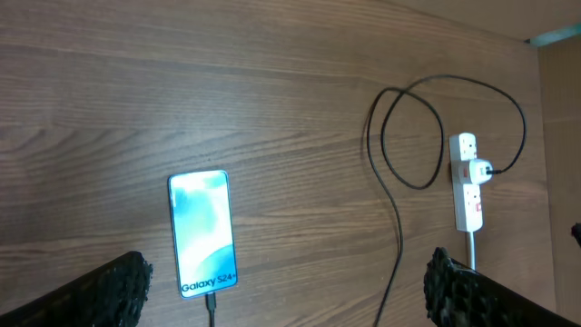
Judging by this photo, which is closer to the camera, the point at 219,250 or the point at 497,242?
the point at 219,250

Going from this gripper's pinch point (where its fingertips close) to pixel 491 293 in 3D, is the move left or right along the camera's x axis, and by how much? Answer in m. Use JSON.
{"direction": "right", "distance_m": 0.048}

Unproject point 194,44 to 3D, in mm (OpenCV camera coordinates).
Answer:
(-131, -163, 399)

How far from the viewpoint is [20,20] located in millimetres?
317

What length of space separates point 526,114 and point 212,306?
0.897 metres

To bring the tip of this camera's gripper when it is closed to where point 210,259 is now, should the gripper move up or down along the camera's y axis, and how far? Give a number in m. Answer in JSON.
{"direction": "down", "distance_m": 0.091}

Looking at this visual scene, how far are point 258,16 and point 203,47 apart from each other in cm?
10.2

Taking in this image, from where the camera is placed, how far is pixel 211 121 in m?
0.404

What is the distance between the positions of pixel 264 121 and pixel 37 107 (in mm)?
267

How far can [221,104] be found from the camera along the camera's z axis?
1.354ft

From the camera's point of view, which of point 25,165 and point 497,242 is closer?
point 25,165

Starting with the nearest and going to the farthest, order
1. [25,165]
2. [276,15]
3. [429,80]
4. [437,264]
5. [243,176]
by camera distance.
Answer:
[437,264]
[25,165]
[243,176]
[276,15]
[429,80]

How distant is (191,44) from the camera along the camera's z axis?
397mm

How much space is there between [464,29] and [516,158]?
0.336 m

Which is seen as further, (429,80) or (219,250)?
(429,80)

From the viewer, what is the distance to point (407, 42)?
58.7 cm

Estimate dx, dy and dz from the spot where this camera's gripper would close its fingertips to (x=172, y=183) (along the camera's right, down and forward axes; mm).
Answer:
(-148, -9, 276)

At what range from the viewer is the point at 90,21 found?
0.346 metres

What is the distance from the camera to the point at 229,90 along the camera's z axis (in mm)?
418

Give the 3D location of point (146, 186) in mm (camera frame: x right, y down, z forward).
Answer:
(-180, 28, 365)

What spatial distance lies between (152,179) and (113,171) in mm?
45

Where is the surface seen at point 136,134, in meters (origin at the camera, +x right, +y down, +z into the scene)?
(-0.191, -0.036, 0.362)

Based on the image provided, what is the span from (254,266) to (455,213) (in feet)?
1.500

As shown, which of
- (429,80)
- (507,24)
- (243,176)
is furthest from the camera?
(507,24)

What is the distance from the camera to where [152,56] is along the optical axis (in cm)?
37.4

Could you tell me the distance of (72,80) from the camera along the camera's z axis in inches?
13.19

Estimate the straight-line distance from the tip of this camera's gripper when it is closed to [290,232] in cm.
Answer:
36.3
